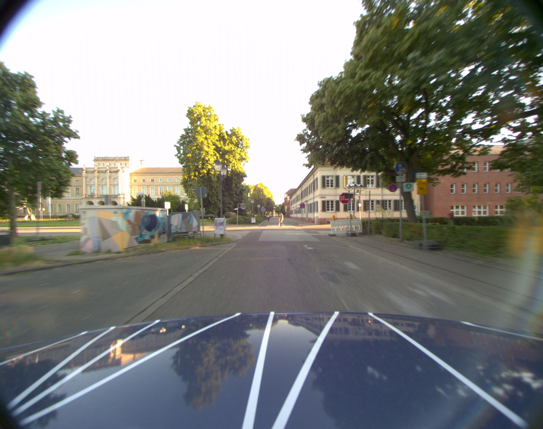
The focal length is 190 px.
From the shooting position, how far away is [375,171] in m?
9.47

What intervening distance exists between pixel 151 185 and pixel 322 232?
7682 centimetres

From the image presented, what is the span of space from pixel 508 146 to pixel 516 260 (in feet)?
29.7

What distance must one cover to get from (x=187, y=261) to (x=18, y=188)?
13.4m

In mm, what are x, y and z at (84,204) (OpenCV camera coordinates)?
(-68144, -4393, 69162)

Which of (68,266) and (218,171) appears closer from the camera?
(68,266)

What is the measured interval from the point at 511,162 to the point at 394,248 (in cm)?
933

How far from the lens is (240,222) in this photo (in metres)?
30.9

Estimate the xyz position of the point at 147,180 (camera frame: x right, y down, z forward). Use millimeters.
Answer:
(-47843, -14014, 73137)

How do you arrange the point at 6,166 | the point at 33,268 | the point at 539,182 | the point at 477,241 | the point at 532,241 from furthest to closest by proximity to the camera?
the point at 539,182 > the point at 6,166 > the point at 477,241 > the point at 33,268 > the point at 532,241

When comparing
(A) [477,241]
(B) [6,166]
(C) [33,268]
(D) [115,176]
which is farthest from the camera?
(D) [115,176]

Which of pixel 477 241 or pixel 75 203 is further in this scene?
pixel 75 203

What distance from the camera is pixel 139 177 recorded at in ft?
240

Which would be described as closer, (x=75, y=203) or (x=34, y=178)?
(x=34, y=178)

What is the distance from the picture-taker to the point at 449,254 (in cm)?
689

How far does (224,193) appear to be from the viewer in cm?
3590

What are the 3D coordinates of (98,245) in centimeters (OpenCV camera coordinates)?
(-628, 105, 689)

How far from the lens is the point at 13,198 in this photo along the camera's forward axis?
33.8 ft

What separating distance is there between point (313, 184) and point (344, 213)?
8082mm

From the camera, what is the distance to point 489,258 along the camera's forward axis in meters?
5.64

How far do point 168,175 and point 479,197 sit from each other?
84050 mm

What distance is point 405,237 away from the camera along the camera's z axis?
9526 mm

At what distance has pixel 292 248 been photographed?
30.5 ft
